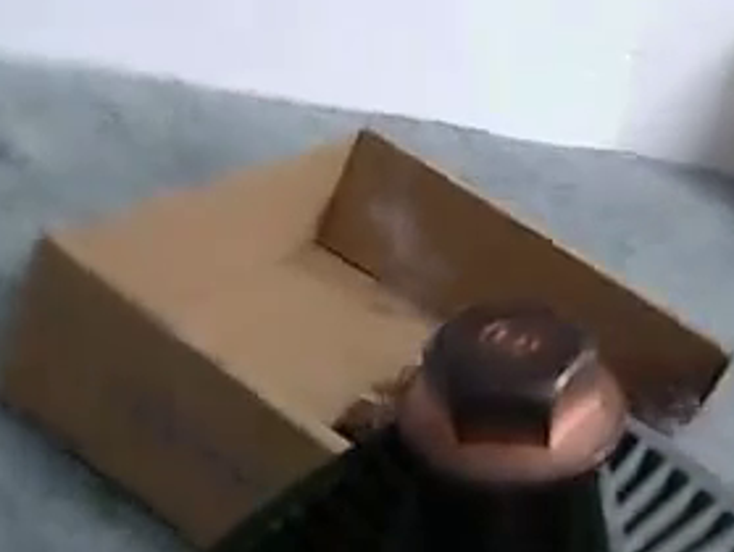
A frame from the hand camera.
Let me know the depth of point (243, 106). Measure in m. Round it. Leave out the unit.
0.51
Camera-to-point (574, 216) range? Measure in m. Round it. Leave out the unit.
0.54
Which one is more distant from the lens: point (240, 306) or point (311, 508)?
point (240, 306)
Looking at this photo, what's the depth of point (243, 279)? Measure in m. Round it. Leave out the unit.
0.40
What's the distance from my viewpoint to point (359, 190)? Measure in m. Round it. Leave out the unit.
0.43
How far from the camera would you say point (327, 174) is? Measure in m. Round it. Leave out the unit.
0.41
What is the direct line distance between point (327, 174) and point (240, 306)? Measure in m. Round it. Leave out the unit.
0.05
